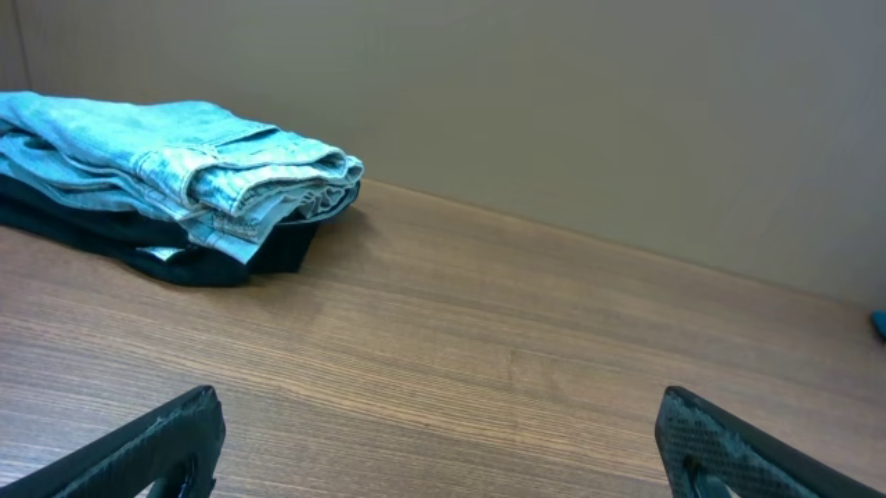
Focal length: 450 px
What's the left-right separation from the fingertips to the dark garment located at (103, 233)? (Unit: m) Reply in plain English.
Centering the tool tip on the dark garment located at (103, 233) calls for a sideways translation of 0.266 m left.

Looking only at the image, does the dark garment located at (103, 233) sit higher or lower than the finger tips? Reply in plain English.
In the image, the dark garment located at (103, 233) appears higher than the finger tips.

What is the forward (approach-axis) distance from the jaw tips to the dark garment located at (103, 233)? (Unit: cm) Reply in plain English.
Projected onto the approach axis, the distance from the fingertips to the dark garment located at (103, 233) comes to 24.6 cm.

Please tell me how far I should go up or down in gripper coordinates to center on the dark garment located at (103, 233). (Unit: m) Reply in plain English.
In the gripper's frame, the vertical correction needed to align with the dark garment located at (103, 233) is 0.069 m down.

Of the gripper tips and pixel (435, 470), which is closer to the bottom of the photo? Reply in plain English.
Pixel (435, 470) is nearer the bottom of the photo than the gripper tips.

